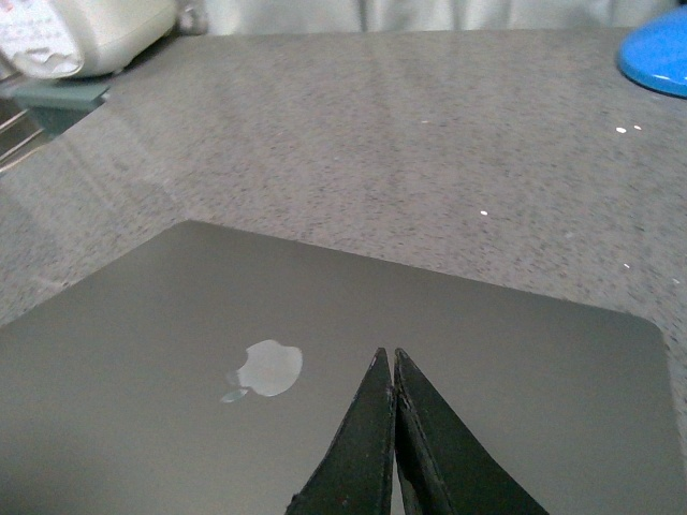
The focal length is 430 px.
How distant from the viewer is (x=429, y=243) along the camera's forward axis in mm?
281

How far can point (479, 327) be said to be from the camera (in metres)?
0.222

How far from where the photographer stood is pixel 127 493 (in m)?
0.201

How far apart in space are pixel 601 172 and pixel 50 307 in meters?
0.401

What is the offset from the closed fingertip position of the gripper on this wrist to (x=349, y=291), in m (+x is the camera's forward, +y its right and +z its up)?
(0.155, -0.005, 0.005)

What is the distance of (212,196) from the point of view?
36.6 cm

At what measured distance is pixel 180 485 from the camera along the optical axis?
19.8 cm

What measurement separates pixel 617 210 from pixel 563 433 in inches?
6.24

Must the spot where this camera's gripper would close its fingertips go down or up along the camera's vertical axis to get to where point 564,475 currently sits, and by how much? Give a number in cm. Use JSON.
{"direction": "down", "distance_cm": 6.3}

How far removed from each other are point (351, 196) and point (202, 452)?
20.3 cm

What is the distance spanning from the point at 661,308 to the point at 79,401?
1.053 feet

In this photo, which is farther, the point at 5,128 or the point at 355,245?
the point at 5,128

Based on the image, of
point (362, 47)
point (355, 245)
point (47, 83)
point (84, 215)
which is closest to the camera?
point (355, 245)

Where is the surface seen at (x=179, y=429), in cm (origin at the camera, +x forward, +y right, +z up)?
(21.7, -8.4, -8.6)

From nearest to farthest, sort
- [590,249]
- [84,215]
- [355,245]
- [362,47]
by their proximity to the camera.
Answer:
[590,249] → [355,245] → [84,215] → [362,47]

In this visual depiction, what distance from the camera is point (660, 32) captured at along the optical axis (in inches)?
14.09

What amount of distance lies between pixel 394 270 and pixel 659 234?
15.7cm

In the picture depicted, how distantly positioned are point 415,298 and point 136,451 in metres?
0.166

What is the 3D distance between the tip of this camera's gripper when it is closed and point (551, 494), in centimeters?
12.1

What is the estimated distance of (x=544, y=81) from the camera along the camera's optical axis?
388mm

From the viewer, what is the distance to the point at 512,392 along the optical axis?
19.6 cm

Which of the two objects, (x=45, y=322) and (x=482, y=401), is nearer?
(x=482, y=401)

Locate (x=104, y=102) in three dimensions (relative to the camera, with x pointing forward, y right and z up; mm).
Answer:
(592, -335, 224)

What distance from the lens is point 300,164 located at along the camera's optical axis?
37.3 centimetres

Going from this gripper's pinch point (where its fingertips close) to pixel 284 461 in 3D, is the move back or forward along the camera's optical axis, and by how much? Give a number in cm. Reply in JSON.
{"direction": "forward", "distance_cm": 9.5}

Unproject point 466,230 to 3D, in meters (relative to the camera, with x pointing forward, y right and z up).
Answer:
(0.282, 0.081, 0.022)
